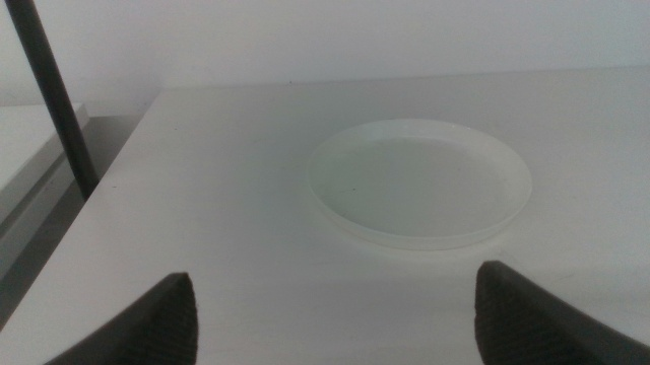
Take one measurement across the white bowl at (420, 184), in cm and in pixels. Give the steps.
True size ≈ 18.3 cm
Edge pixels: (310, 185), (531, 185)
Size in pixels = 531 - 310 = 221 px
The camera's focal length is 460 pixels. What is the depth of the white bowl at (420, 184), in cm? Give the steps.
Depth = focal length × true size / size in pixels = 460 × 18.3 / 221 = 38.1 cm
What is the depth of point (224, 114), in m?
0.56
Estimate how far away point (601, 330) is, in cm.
8.2
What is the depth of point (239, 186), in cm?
42.0
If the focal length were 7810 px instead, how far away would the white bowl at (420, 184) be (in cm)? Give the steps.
Depth = focal length × true size / size in pixels = 7810 × 18.3 / 221 = 646.7 cm
